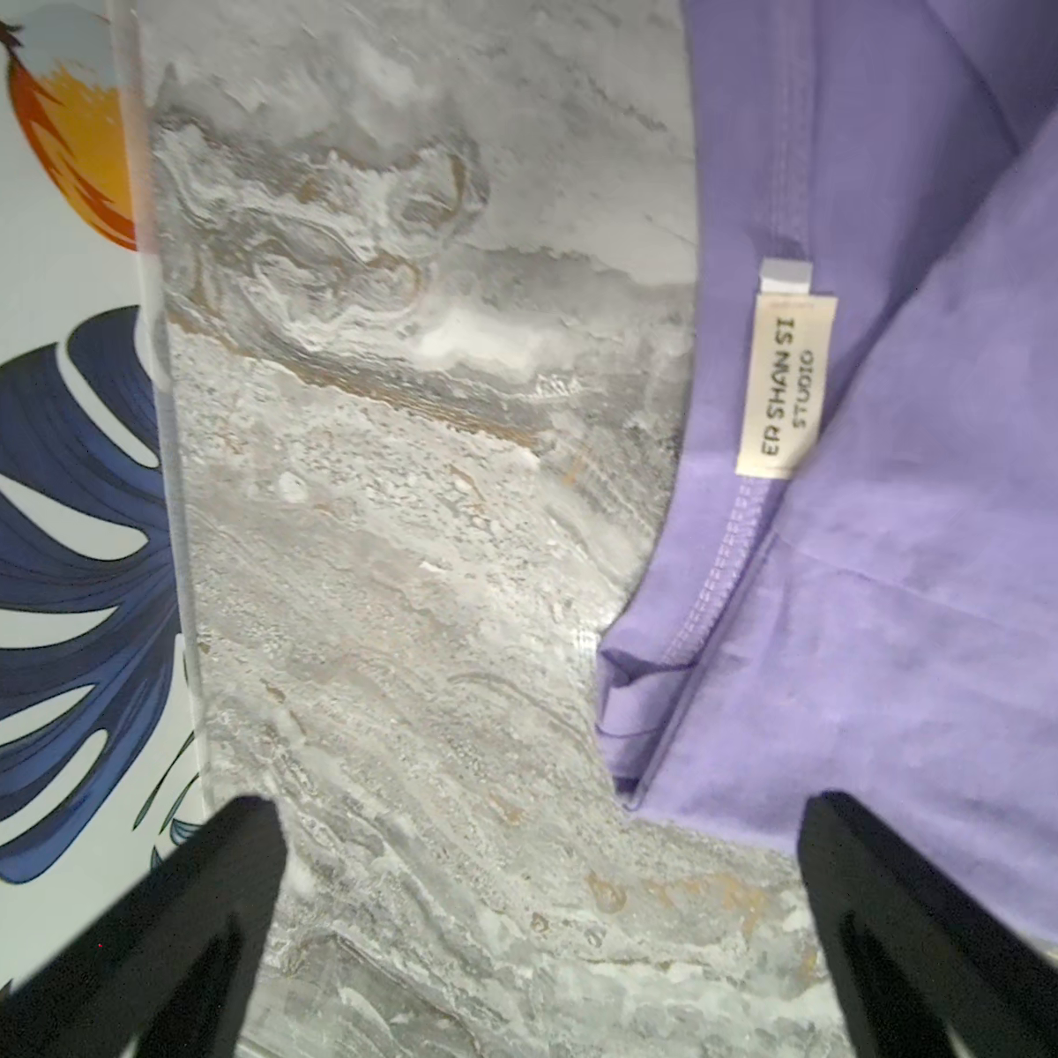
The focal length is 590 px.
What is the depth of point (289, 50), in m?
0.15
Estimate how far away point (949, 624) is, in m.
0.14
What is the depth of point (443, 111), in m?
0.15
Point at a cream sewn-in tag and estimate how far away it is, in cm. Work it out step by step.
Position in the image: (792, 317)
Endpoints: (748, 381), (825, 390)
Apparent size = sqrt((825 - 748)^2 + (390 - 381)^2) = 78 px
Physical size: about 1.7 cm
Depth = focal length * physical size / apparent size = 590 * 1.7 / 78 = 12.9 cm
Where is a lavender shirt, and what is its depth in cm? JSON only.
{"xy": [1050, 619], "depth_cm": 13.7}
